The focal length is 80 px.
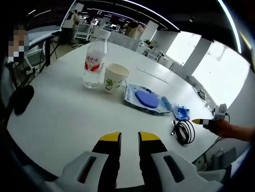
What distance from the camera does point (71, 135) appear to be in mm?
131

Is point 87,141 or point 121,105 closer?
point 87,141

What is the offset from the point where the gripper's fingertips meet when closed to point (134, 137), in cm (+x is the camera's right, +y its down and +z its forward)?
(1.4, 5.5, 6.9)

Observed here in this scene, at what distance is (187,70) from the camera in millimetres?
2541

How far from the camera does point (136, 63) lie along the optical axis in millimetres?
622

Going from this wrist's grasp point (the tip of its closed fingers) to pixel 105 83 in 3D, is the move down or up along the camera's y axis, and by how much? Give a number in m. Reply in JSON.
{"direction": "up", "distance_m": 0.086}

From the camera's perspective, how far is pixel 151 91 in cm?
36.4

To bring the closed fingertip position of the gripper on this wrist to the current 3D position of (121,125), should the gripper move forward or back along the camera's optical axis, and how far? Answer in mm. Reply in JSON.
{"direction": "forward", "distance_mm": 82}

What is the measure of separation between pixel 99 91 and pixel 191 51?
4006 millimetres

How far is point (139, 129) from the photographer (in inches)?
8.66

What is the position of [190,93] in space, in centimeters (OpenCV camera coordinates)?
(75.6, -2.8, 84.6)

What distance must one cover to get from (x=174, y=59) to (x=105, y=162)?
14.596ft

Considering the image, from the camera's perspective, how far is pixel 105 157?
0.197 ft

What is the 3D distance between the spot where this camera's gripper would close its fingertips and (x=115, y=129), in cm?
8.0

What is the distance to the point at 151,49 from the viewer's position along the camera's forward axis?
3117 millimetres

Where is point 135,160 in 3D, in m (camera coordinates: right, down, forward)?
(0.013, 0.147, 0.148)

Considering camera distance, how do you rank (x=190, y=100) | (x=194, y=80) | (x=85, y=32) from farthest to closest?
(x=194, y=80), (x=85, y=32), (x=190, y=100)

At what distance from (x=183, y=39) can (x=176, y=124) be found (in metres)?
4.674

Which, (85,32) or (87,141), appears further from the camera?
(85,32)

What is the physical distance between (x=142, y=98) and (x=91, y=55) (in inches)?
8.49

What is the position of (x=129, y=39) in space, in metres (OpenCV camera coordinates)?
(-0.010, -0.753, 0.965)

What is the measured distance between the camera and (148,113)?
281 mm

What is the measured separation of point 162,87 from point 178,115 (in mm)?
225

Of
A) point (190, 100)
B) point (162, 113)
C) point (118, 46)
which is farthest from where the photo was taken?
point (118, 46)

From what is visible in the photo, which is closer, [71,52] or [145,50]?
[71,52]

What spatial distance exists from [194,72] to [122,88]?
3129 millimetres

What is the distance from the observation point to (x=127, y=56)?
68.0 cm
